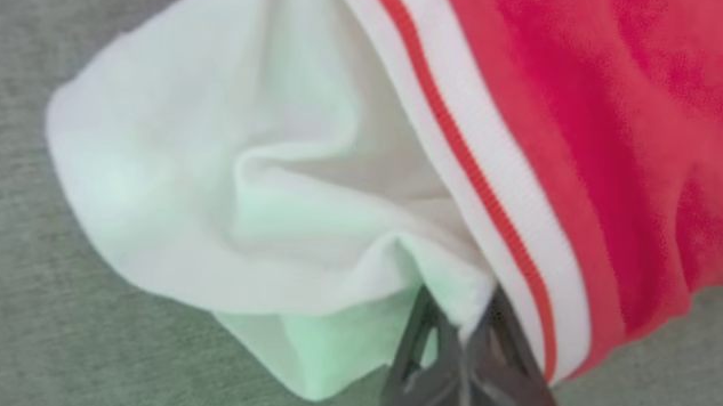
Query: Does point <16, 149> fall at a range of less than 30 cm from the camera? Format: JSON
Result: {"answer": true}
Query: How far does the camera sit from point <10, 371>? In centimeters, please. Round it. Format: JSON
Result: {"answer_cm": 13}
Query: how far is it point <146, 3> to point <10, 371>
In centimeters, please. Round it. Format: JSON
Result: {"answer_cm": 8}
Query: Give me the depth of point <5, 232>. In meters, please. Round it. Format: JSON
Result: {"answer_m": 0.12}
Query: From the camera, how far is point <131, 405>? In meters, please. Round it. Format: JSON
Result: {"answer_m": 0.13}
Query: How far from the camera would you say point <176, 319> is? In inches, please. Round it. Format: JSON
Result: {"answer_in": 5}
